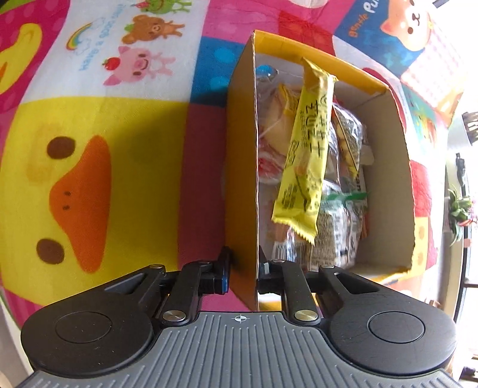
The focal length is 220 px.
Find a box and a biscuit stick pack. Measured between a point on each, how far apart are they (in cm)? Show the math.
Box: at (385, 253), depth ≈ 17.4 cm
Biscuit stick pack: at (298, 202), depth ≈ 13.0 cm
Offset across the image ≈ 11.5 cm
Depth offset = 17.4 - 13.0 = 4.4 cm
Distance = √(offset across the image² + depth offset²) = √(11.5² + 4.4²) = 12.3 cm
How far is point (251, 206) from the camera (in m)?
0.116
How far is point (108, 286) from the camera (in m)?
0.066
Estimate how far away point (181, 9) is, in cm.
20.0
